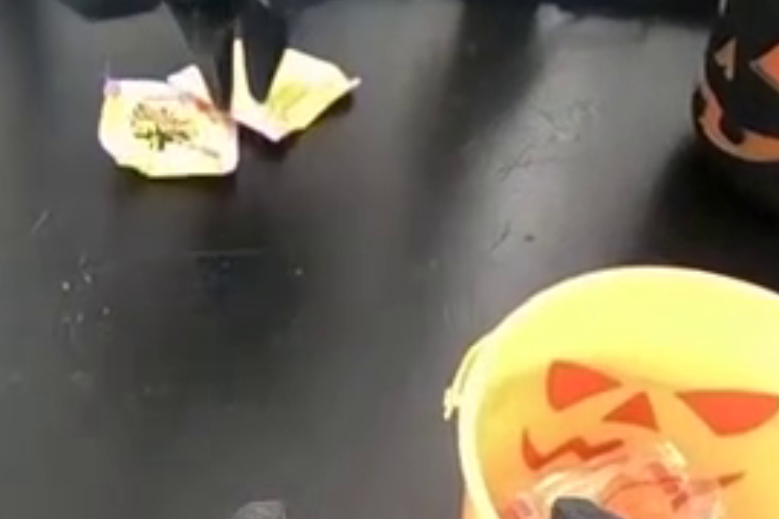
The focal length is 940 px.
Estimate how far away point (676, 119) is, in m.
0.54
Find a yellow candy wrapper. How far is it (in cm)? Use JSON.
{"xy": [168, 134], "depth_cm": 49.8}
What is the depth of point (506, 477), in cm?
35.2
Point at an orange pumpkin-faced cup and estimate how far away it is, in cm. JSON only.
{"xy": [656, 361], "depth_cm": 33.4}
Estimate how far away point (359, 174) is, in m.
0.50
